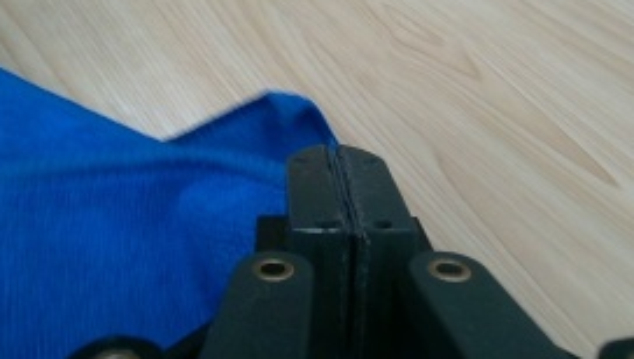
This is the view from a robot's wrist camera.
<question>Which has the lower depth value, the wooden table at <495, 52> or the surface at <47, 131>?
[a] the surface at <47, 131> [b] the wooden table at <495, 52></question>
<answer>[a] the surface at <47, 131></answer>
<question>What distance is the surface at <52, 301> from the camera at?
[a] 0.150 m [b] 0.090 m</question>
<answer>[a] 0.150 m</answer>
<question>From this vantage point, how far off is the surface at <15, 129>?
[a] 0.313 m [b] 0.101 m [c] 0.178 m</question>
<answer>[c] 0.178 m</answer>
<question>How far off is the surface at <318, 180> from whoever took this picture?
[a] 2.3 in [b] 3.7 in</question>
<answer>[b] 3.7 in</answer>
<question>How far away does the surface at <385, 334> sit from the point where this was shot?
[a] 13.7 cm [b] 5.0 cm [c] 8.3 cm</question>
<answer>[c] 8.3 cm</answer>
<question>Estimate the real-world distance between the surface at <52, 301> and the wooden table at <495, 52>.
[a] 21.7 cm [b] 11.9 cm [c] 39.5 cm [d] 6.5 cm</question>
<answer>[a] 21.7 cm</answer>
